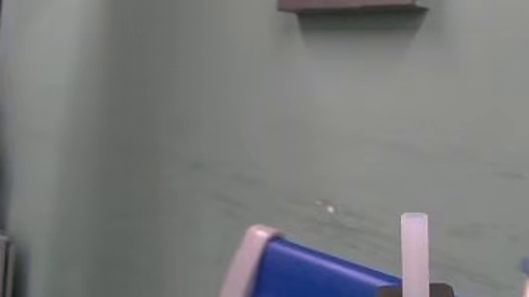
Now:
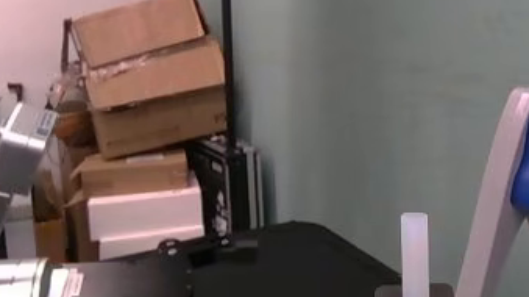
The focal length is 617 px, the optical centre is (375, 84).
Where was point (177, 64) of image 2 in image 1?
out of view
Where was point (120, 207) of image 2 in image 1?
out of view
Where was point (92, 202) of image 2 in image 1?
out of view
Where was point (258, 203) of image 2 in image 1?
out of view
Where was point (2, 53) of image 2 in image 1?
out of view
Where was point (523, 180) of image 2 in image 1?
out of view
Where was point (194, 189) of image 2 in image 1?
out of view
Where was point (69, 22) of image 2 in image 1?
out of view
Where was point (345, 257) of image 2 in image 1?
out of view
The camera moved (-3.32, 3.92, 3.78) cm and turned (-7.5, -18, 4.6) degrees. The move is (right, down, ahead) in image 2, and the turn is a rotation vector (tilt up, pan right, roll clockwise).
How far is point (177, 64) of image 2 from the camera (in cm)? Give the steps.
Match in image 1: out of view, so can't triangulate
Depth by eye ≈ 182.3 cm
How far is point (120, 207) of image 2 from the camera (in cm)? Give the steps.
Match in image 1: out of view, so can't triangulate
Depth by eye ≈ 171.9 cm
